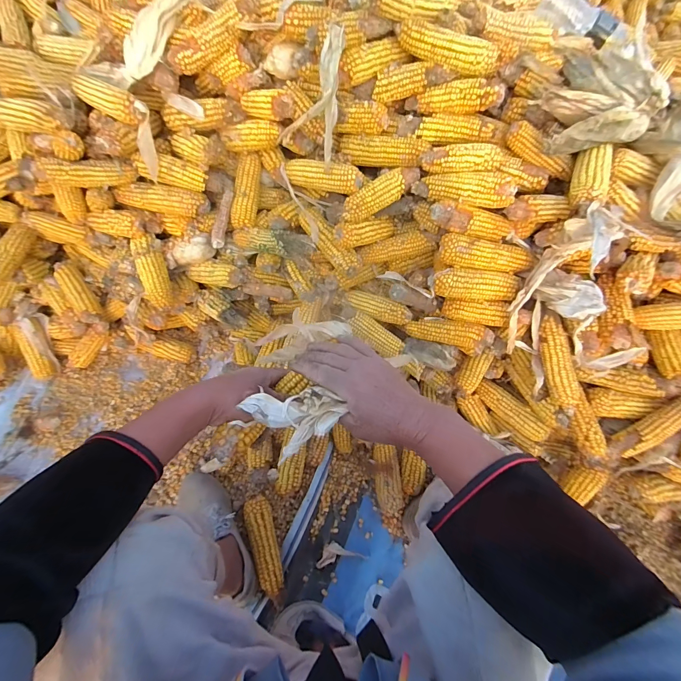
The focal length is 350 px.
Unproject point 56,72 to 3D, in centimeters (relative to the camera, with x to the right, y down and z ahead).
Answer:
(-57.8, -54.5, 71.9)

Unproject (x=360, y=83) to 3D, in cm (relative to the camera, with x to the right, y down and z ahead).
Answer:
(3.5, -46.3, 63.8)

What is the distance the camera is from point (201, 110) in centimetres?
64.7

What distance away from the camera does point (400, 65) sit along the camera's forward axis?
62.6 cm

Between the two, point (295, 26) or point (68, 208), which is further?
point (68, 208)

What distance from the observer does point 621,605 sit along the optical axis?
245 millimetres

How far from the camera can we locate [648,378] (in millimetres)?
646

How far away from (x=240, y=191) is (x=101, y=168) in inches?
9.85

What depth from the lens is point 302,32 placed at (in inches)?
24.36

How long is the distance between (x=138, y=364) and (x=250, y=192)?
0.535 meters

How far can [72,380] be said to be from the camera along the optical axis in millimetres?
877

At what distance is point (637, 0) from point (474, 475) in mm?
1753

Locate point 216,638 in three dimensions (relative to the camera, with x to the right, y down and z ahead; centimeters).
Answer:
(-13.3, 32.0, 38.0)

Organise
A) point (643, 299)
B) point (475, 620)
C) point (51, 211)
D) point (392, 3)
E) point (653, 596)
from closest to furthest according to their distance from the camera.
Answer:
point (653, 596)
point (475, 620)
point (392, 3)
point (643, 299)
point (51, 211)

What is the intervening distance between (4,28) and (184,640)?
3.882 feet

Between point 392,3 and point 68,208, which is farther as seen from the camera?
point 68,208

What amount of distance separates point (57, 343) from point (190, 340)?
0.300m

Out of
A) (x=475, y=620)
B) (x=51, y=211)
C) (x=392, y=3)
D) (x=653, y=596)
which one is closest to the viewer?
(x=653, y=596)

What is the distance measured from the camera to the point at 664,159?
637 mm

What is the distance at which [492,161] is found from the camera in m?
0.609

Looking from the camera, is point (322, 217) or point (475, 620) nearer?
point (475, 620)

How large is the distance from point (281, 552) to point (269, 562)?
43 millimetres

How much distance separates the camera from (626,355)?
59.8 centimetres
